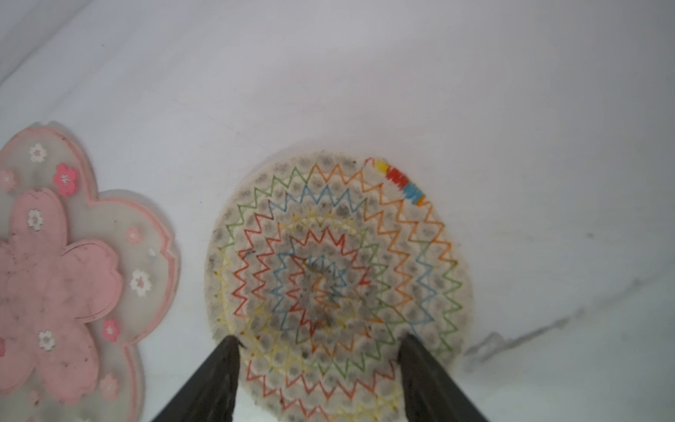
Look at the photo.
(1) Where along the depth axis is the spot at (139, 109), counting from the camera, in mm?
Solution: about 115 millimeters
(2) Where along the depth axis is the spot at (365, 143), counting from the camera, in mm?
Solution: about 105 millimeters
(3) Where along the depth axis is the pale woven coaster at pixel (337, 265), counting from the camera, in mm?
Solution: about 102 millimeters
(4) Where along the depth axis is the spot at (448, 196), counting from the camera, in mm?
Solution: about 103 millimeters
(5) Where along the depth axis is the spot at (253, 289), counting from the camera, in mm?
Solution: about 106 millimeters
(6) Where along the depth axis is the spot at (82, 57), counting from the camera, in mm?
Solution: about 118 millimeters
